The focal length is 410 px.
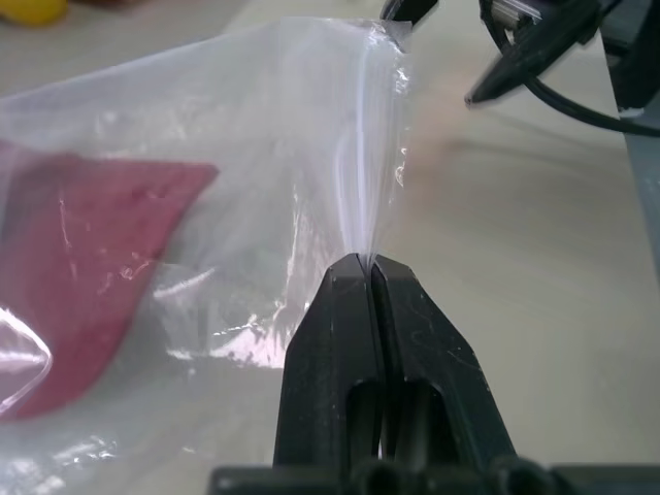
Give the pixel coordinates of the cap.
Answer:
(94, 267)

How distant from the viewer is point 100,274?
183 mm

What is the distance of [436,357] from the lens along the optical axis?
6.3 cm

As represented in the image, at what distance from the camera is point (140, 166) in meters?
0.23

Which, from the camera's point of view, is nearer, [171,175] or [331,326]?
[331,326]

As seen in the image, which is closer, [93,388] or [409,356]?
[409,356]

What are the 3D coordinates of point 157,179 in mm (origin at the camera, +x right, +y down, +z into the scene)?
(-95, -38, 222)

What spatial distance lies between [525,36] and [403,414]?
193 millimetres

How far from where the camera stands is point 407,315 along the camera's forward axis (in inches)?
2.72

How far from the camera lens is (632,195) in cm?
27.1

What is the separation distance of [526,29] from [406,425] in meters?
0.20

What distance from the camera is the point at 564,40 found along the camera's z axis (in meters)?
0.18

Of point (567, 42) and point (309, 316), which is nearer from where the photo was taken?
point (309, 316)

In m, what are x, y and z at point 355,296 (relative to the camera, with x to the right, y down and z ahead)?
(0.005, 0.009, 0.073)

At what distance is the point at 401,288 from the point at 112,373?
14.0 cm

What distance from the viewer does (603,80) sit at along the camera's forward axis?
329 millimetres

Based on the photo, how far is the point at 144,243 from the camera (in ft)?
0.64

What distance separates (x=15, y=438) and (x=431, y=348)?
162mm
